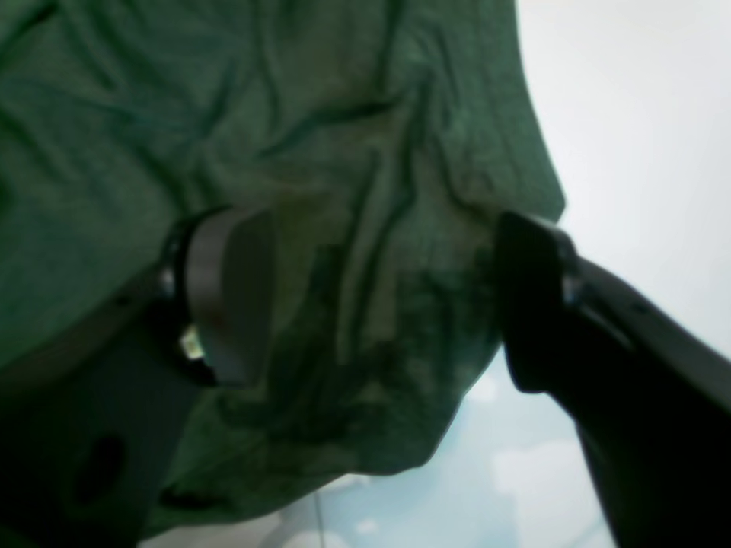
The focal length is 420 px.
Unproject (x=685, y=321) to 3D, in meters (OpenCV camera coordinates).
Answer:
(0.158, 0.023, 0.199)

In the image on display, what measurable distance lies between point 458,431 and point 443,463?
21 millimetres

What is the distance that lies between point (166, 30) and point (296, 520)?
24.6 cm

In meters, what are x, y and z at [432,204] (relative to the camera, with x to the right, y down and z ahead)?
(0.027, -0.027, 0.163)

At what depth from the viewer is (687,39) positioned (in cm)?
17.6

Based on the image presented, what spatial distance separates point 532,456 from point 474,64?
0.192 m

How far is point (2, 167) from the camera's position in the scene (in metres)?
0.170

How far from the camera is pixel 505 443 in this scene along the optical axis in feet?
0.707

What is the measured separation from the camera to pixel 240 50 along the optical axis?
0.547 ft

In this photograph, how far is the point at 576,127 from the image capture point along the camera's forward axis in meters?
0.187

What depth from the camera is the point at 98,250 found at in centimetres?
16.8

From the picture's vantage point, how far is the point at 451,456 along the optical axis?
219 millimetres

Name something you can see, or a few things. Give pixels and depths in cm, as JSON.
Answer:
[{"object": "shirt", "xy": [349, 152], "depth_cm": 16.5}]

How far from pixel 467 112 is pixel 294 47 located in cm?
7.3

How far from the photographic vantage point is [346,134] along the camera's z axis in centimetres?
16.5
